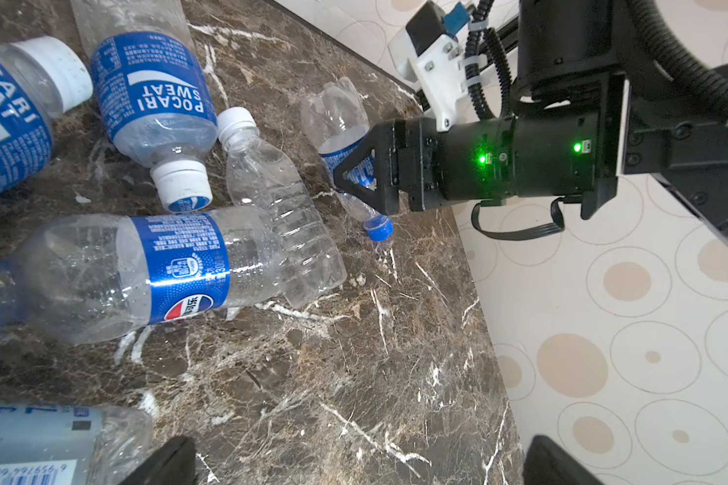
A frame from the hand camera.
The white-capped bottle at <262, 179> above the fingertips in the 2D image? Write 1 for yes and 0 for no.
1.
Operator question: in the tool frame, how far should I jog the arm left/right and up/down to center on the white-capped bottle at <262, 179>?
Left: 7.0 cm, up: 3.2 cm.
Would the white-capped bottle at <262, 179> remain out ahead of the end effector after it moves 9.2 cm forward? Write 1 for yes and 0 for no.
1
